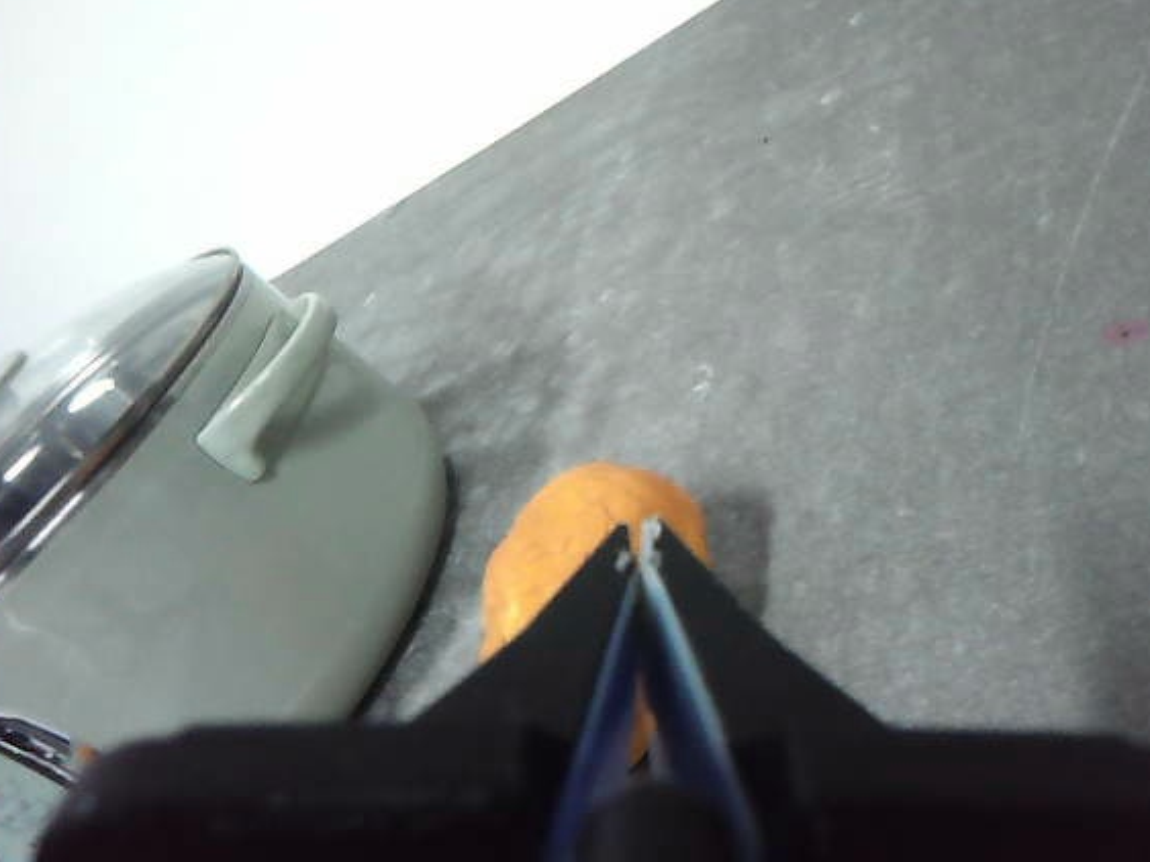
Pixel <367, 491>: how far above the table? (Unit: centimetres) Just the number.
6.0

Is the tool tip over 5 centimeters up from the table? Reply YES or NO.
YES.

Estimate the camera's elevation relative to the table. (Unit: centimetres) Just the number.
20.3

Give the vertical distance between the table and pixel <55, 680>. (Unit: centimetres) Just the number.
10.4

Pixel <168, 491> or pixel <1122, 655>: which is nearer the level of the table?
pixel <1122, 655>

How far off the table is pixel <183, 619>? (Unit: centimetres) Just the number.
8.8

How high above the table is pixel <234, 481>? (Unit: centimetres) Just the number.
10.4

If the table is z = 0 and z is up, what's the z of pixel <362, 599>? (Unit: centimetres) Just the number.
4.0

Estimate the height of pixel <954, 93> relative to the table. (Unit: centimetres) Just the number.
0.0

